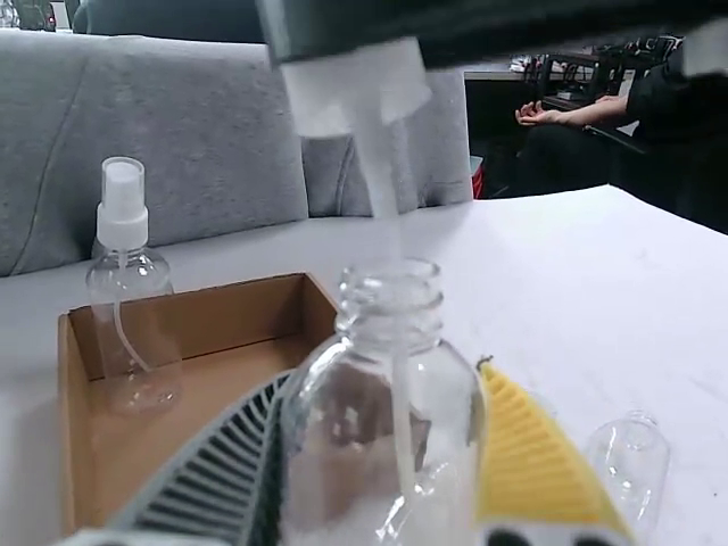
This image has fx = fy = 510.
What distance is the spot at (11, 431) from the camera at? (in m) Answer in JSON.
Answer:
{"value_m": 0.341}
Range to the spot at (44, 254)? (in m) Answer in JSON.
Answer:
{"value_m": 0.508}
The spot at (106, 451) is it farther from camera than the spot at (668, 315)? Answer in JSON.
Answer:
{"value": false}
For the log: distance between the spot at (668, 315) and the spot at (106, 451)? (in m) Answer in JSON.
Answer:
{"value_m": 0.476}
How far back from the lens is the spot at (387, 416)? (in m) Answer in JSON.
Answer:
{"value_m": 0.103}
